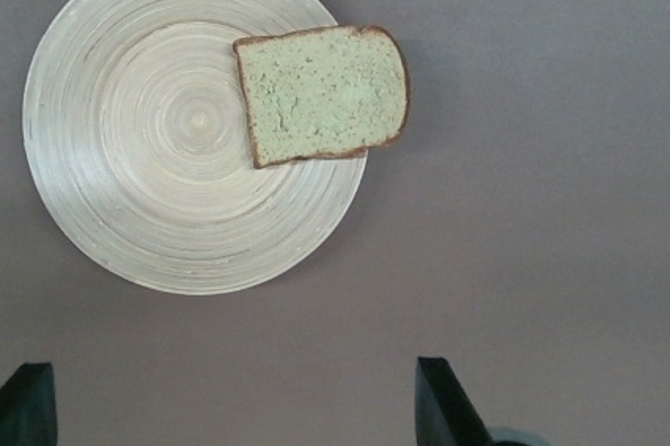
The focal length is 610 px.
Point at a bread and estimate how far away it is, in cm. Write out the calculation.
Position in the image: (326, 88)
Edge pixels: (245, 104), (407, 83)
Apparent size = sqrt((407 - 245)**2 + (104 - 83)**2) = 163 px
Real size ~ 14.1 cm
Distance = focal length * real size / apparent size = 610 * 14.1 / 163 = 52.8 cm
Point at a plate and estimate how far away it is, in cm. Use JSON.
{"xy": [148, 181], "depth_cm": 56.3}
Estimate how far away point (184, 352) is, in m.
0.589
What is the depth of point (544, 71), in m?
0.567
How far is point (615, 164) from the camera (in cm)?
57.3
